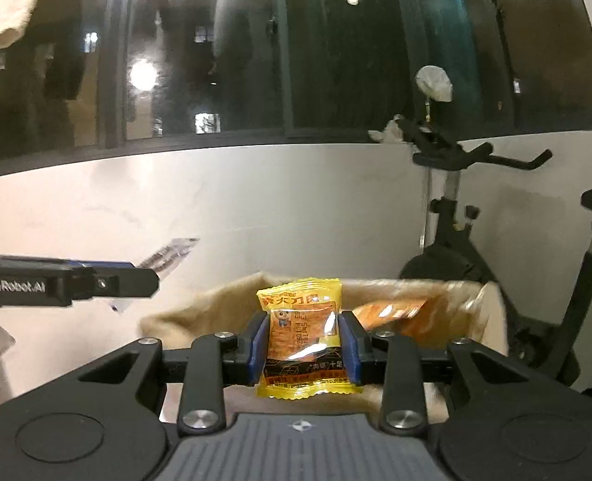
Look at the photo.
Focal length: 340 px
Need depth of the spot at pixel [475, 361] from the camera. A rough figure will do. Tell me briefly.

Roughly 8 cm from the viewpoint.

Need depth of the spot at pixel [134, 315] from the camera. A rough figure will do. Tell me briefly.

Roughly 111 cm from the viewpoint.

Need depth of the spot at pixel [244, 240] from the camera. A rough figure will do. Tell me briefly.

Roughly 125 cm from the viewpoint.

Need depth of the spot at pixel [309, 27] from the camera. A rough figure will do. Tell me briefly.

Roughly 143 cm from the viewpoint.

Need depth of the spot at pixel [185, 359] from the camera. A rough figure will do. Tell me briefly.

Roughly 9 cm from the viewpoint.

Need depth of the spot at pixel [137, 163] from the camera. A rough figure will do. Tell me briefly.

Roughly 110 cm from the viewpoint.

